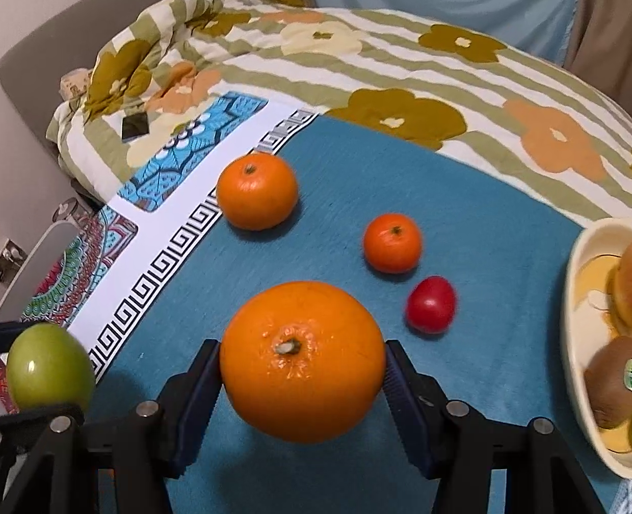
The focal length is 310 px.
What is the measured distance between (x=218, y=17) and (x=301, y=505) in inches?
54.27

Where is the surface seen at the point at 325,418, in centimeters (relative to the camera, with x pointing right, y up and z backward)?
(0.4, -5.0, -8.7)

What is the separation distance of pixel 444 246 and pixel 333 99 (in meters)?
0.55

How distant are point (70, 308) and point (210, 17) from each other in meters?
1.23

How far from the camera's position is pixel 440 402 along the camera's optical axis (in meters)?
0.08

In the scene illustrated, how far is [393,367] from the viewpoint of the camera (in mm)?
98

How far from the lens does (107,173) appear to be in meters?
0.59

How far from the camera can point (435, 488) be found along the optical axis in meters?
0.13

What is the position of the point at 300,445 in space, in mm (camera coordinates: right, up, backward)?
(-7, -105, -151)

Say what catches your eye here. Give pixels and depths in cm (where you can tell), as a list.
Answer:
- kiwi (613,381)
- red tomato (430,304): 16.3 cm
- whole bowl (577,307)
- mandarin (392,242): 18.1 cm

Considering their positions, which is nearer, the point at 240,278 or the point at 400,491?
the point at 400,491

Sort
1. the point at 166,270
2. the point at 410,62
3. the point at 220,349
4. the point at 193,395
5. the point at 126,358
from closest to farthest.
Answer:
the point at 193,395
the point at 220,349
the point at 126,358
the point at 166,270
the point at 410,62

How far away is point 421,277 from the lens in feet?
0.65

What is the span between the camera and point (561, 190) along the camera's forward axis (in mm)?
458

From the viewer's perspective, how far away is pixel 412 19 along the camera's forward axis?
82.6 centimetres

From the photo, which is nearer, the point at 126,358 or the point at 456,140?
the point at 126,358

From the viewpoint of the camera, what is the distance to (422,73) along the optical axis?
2.161 feet

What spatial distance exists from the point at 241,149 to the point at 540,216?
10.88 inches
